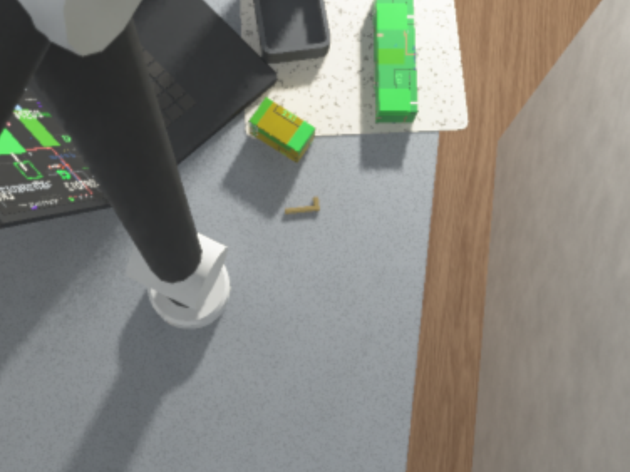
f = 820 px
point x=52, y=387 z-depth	34.7 in
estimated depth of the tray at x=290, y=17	39.7 in
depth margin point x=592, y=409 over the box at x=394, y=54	7.0 in
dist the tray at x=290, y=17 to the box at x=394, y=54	5.5 in
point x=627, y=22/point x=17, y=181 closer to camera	point x=17, y=181
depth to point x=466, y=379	70.8 in
